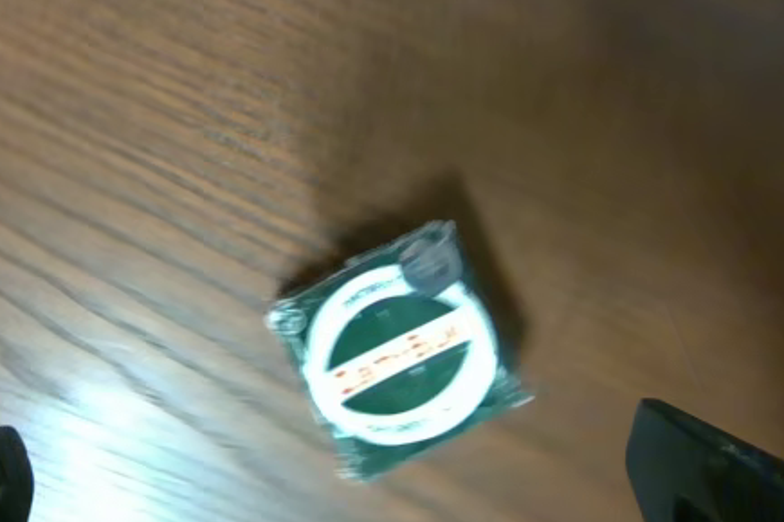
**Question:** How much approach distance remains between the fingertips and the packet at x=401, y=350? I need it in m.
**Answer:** 0.075

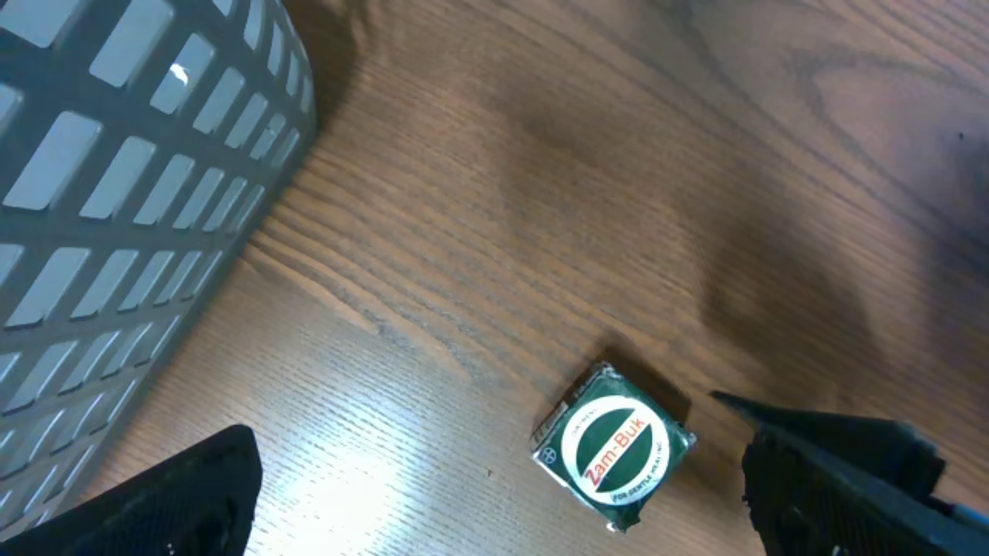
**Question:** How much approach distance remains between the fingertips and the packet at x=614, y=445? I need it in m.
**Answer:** 0.126

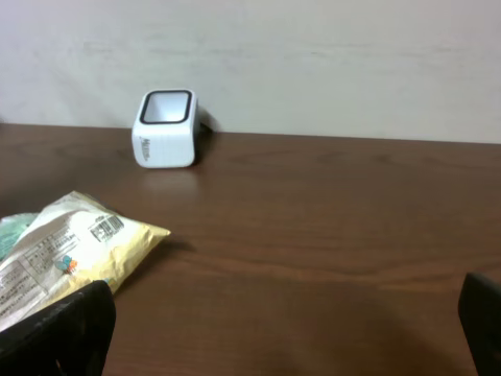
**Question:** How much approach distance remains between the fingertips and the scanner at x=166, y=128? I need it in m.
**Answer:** 0.392

